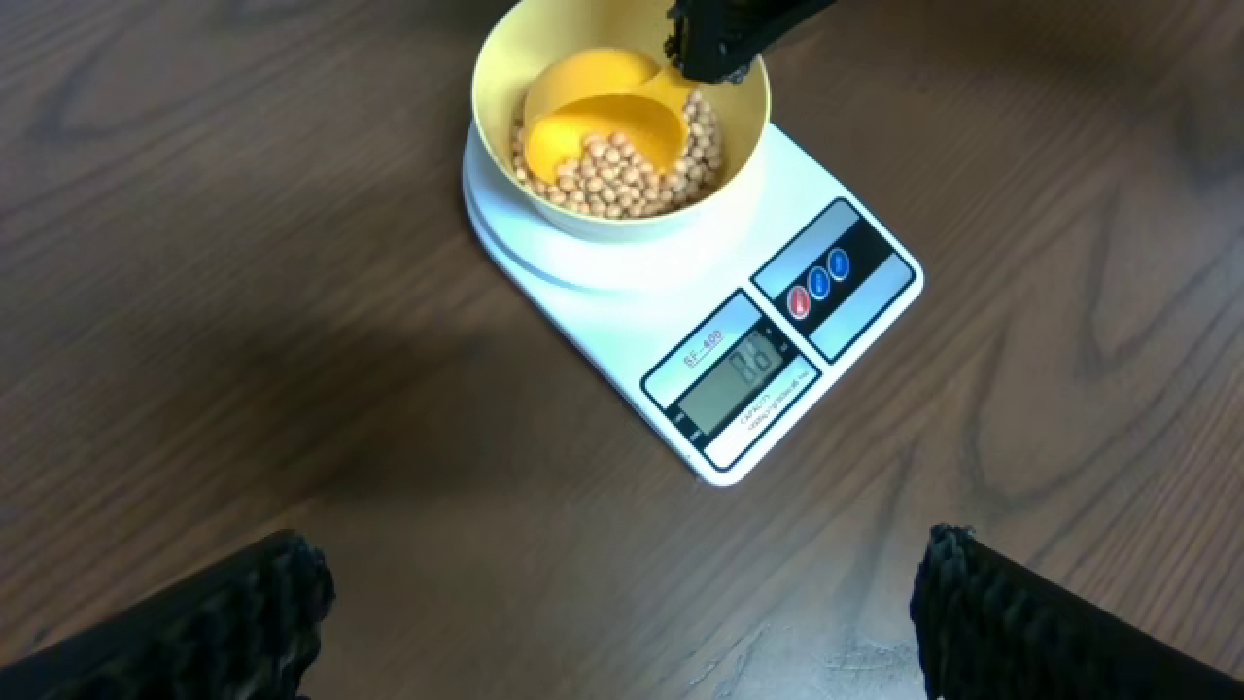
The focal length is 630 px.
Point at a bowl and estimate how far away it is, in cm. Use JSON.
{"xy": [547, 30], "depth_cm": 27.6}
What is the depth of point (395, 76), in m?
0.347
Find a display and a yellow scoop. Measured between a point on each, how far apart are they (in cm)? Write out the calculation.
Display: at (749, 366), depth ≈ 28.7 cm
Yellow scoop: at (603, 94), depth ≈ 22.9 cm
Difference in the image plane ≈ 11.9 cm
Depth difference = 28.7 − 22.9 = 5.8 cm
Total distance = √(difference in the image plane² + depth difference²) = √(11.9² + 5.8²) = 13.2 cm
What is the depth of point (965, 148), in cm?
35.0
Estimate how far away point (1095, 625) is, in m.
0.066
